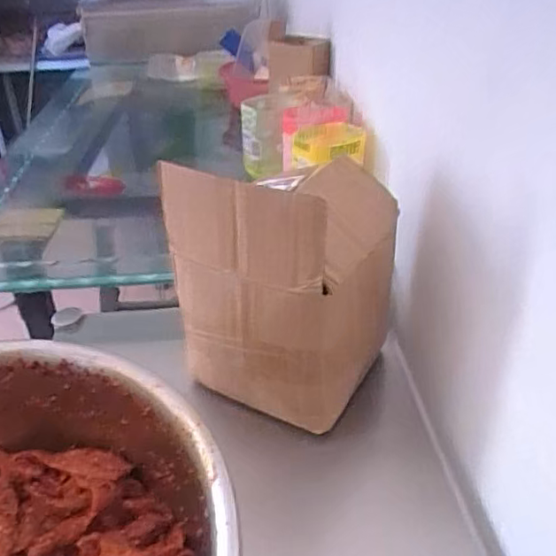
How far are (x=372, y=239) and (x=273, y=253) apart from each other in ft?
0.411

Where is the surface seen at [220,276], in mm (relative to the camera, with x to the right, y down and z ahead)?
(-54, -1, 543)

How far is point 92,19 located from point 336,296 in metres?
1.854

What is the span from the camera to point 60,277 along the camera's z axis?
76.4cm

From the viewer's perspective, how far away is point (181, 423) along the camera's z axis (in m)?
0.407

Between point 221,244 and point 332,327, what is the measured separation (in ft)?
0.406

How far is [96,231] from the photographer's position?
101.1cm

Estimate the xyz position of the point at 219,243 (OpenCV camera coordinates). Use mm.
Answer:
(-53, -31, 525)

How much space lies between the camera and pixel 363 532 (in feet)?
2.169

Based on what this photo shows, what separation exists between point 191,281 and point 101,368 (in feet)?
0.474

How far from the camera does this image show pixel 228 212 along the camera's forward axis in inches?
19.69

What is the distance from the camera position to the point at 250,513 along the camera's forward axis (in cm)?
68.0

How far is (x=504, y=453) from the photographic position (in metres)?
0.495

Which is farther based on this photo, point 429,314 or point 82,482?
point 429,314

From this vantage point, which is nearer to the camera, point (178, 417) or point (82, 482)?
point (178, 417)

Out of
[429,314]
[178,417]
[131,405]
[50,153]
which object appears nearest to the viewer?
[178,417]

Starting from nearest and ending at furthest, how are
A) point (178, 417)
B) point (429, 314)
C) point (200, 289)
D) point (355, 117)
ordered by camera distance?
point (178, 417) < point (200, 289) < point (429, 314) < point (355, 117)

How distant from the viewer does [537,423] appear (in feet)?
1.414

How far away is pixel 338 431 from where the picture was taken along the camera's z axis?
682 mm

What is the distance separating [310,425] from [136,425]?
0.639 feet

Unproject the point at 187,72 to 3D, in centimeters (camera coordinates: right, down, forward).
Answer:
(-23.6, -53.5, 151.7)

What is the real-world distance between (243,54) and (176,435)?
1132mm

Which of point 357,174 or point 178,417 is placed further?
point 357,174
